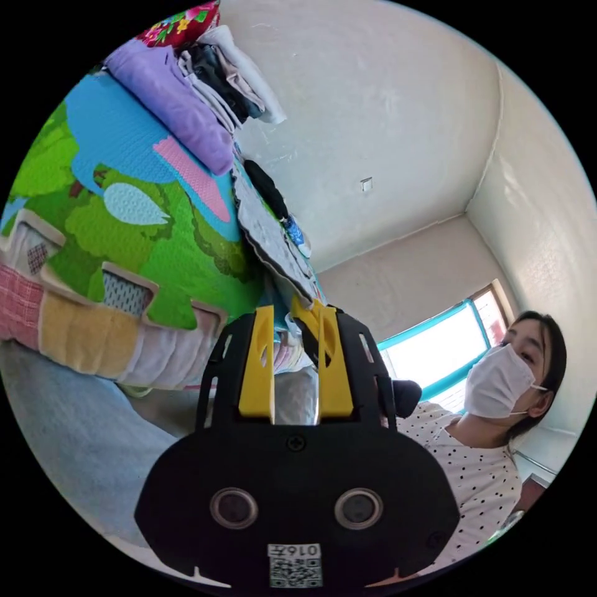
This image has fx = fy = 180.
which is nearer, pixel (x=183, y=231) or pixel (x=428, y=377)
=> Pixel (x=183, y=231)
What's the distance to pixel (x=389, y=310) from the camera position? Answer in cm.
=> Approximately 191.0 cm
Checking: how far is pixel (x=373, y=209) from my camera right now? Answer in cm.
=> Approximately 142.9 cm
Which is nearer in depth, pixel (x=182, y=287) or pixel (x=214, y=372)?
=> Pixel (x=214, y=372)
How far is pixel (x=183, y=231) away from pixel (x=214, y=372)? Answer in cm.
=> Approximately 15.0 cm
